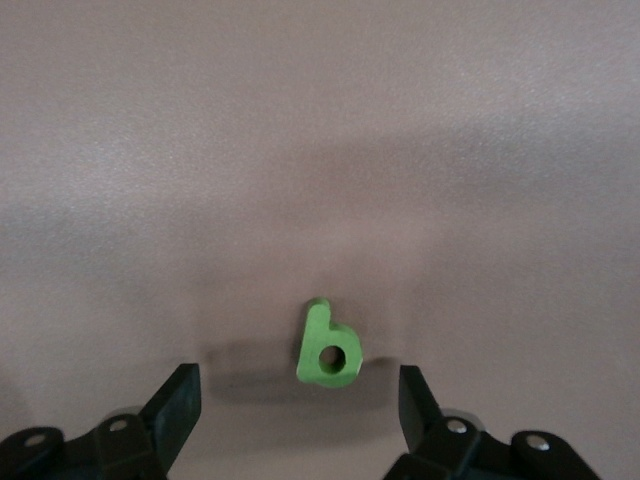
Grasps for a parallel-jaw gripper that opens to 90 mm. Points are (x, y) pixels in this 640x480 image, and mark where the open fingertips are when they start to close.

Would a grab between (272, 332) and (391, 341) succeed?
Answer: Yes

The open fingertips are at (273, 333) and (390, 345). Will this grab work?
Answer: Yes

